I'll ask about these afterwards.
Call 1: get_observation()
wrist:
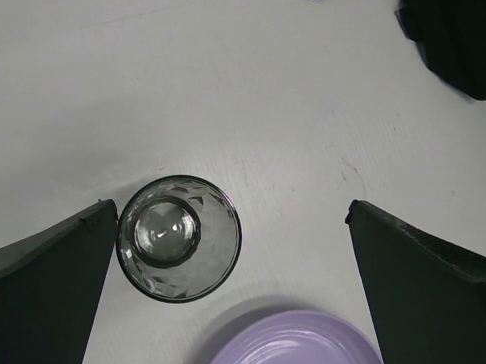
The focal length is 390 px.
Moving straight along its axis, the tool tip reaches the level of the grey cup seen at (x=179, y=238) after 0.08 meters.
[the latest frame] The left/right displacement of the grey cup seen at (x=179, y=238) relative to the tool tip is 0.05 meters to the left.
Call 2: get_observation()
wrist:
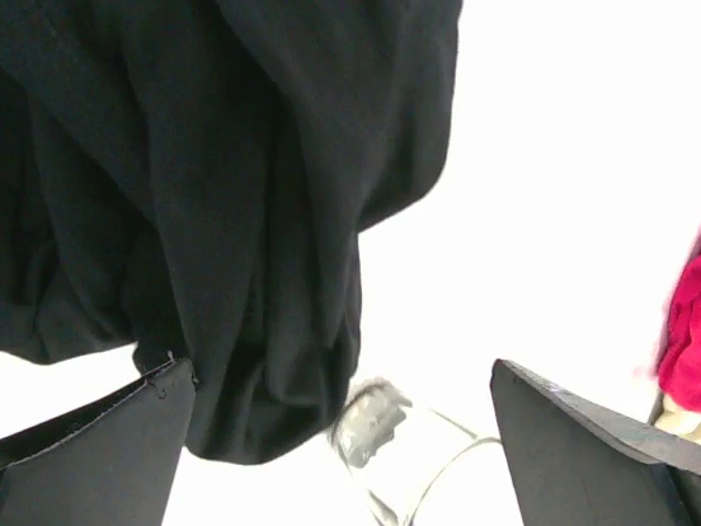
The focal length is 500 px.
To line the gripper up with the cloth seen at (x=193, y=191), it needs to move 0.04 meters to the left.
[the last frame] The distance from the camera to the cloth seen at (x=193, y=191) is 0.14 meters.
